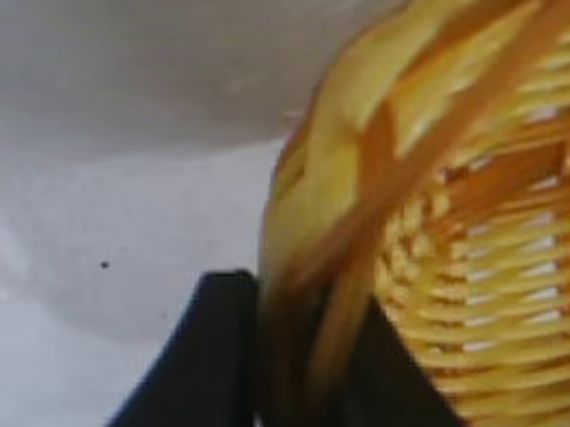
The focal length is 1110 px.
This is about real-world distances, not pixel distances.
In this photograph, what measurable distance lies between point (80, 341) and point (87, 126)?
0.045 m

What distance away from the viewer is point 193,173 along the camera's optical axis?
21.6 cm

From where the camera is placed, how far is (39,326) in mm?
213

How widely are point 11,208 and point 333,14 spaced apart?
0.234 ft

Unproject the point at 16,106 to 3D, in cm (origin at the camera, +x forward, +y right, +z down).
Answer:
(19.2, -4.6, -1.8)

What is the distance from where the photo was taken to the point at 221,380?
9.7 cm

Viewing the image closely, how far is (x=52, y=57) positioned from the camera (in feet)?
0.628

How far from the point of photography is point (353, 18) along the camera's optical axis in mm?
218

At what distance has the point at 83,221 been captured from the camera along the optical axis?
0.208 meters

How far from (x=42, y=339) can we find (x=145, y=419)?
0.128 meters

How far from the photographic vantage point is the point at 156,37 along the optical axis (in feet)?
0.654

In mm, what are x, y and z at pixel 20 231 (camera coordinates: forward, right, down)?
(202, -48, 3)

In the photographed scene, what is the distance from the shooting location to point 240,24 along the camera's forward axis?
0.206 metres

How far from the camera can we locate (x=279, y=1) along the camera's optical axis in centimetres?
20.8

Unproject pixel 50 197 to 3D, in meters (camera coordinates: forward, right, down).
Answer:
(0.203, -0.042, -0.003)
